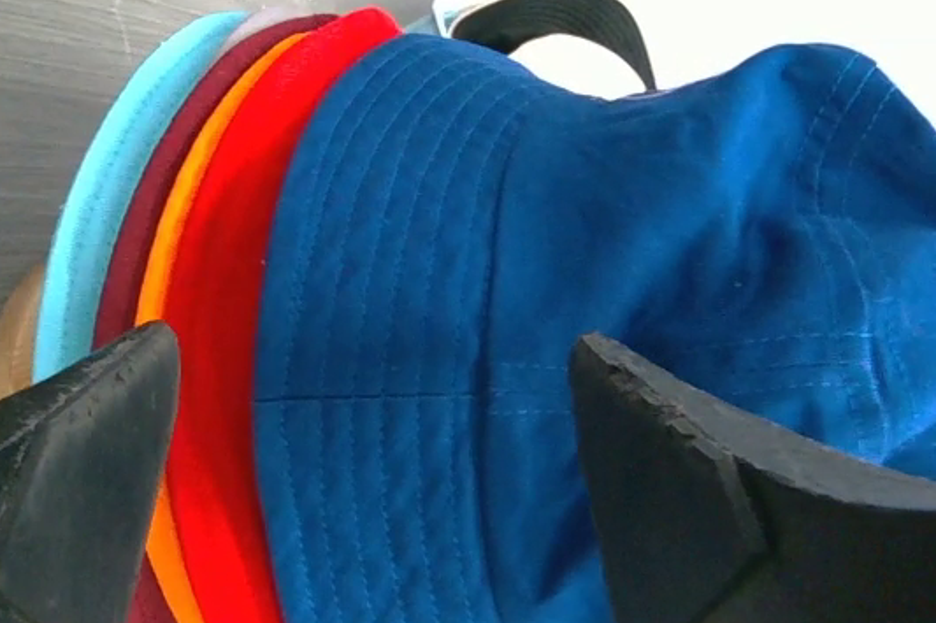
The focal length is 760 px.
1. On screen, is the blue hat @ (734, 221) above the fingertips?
Yes.
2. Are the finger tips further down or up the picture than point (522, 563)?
Up.
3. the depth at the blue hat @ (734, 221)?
Roughly 17 centimeters.
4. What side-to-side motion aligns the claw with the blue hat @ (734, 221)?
8 centimeters to the right.
